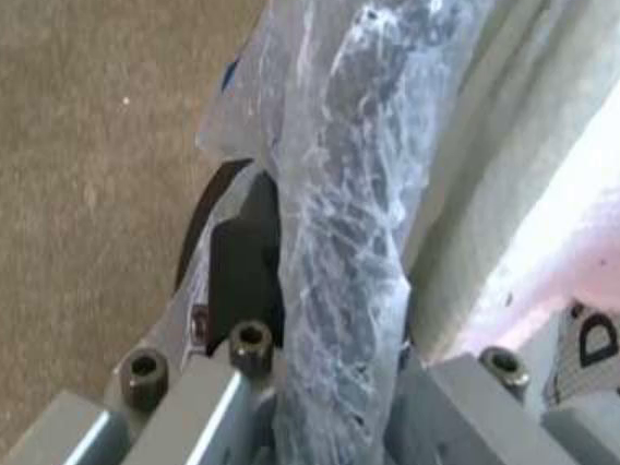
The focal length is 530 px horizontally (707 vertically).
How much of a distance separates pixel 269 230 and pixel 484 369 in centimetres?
5.0

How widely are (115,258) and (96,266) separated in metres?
0.016

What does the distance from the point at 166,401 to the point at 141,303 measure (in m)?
0.350

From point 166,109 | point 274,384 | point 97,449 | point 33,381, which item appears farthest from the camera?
point 166,109

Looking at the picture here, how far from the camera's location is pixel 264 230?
4.84 inches

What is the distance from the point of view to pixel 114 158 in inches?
17.13

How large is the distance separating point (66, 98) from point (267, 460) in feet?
1.322

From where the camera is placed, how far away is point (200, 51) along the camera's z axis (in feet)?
1.649

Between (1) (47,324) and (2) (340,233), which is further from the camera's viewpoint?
(1) (47,324)

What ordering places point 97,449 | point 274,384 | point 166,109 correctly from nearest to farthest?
point 97,449, point 274,384, point 166,109

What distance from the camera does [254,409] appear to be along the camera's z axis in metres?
0.096

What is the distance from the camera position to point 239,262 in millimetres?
118

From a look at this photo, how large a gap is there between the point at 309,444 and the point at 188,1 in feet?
1.563

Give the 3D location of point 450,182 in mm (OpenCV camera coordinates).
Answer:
(28, -8, 113)

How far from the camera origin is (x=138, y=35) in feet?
1.567

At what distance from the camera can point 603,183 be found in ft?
0.358

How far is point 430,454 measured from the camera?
3.74 inches

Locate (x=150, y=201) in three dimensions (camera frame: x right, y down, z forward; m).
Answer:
(-0.136, -0.020, 0.439)

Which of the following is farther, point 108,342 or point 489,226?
point 108,342

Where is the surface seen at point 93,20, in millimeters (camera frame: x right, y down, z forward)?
(-198, -146, 461)

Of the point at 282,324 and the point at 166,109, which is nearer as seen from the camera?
the point at 282,324

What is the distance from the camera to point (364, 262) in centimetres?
9.6

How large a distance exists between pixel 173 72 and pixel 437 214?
413 millimetres
